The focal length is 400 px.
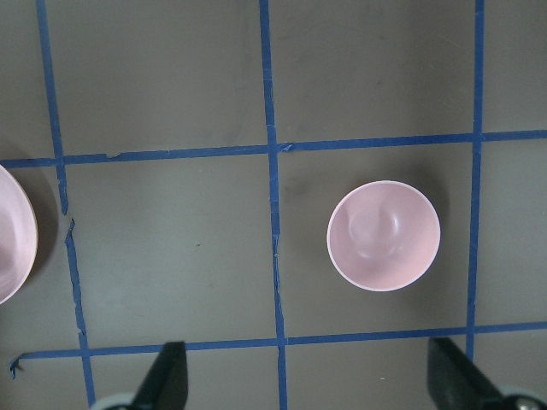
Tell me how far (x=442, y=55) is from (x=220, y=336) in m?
0.413

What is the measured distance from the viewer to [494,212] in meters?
0.465

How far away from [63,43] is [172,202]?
0.673ft

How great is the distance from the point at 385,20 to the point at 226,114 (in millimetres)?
199

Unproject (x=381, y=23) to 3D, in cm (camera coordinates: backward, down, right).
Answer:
(-42.7, -19.8, 11.5)

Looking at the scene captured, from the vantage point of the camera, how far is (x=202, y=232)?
1.522 ft

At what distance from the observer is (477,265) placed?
1.562 ft

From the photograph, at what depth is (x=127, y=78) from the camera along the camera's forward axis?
0.433 metres

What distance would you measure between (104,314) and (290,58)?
37.0 centimetres

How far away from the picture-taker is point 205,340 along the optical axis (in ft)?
1.599

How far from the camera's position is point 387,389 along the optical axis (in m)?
0.503

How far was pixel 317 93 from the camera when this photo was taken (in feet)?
1.440

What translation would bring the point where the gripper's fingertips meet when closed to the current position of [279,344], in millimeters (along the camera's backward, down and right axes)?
(-330, 113, -6)

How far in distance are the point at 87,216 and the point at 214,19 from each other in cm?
26.3

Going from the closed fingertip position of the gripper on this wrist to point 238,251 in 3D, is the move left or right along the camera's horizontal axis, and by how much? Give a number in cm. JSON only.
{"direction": "left", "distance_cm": 5.5}

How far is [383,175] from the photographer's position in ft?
1.498

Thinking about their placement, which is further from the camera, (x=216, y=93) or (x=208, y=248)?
(x=208, y=248)

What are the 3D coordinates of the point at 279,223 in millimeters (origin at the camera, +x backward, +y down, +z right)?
(-464, 20, 6)

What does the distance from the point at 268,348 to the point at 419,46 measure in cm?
39.2

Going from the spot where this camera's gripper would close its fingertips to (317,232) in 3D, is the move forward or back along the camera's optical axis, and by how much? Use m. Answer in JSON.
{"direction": "forward", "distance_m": 0.306}

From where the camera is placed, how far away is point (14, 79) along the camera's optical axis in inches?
16.99

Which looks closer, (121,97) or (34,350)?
(121,97)

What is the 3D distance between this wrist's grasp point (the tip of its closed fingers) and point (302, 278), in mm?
318

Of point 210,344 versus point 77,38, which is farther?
point 210,344

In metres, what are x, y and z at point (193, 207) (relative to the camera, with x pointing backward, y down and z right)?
(-0.459, 0.002, -0.094)
